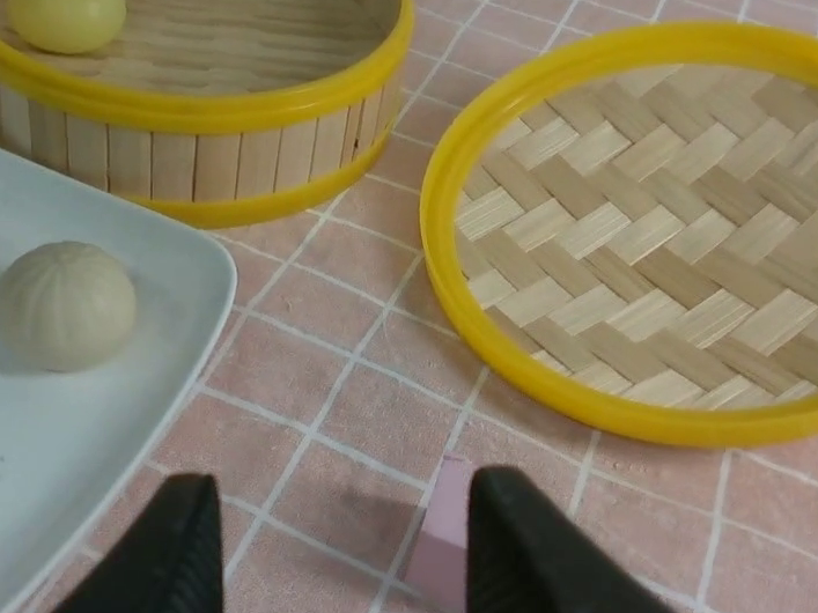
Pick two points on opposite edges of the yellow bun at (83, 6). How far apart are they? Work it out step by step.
Actual span: about 5.4 cm
Opposite edges: (8, 6), (125, 6)
Span in the image = 125 - 8 = 117 px
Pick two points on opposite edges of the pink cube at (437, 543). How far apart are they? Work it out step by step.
Actual span: about 4.8 cm
Opposite edges: (433, 603), (445, 455)
Span in the image = sqrt((445 - 433)^2 + (603 - 455)^2) = 148 px
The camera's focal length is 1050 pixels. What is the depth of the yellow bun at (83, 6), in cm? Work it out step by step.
Depth = focal length * actual span / span in the image = 1050 * 5.4 / 117 = 48.5 cm
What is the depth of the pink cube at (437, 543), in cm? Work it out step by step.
Depth = focal length * actual span / span in the image = 1050 * 4.8 / 148 = 34.1 cm
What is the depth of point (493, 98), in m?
0.505
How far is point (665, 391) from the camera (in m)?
0.405
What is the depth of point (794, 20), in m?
0.661
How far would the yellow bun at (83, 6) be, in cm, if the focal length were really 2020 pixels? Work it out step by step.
Depth = focal length * actual span / span in the image = 2020 * 5.4 / 117 = 93.2 cm
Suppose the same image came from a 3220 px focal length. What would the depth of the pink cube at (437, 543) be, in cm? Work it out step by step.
Depth = focal length * actual span / span in the image = 3220 * 4.8 / 148 = 104.4 cm
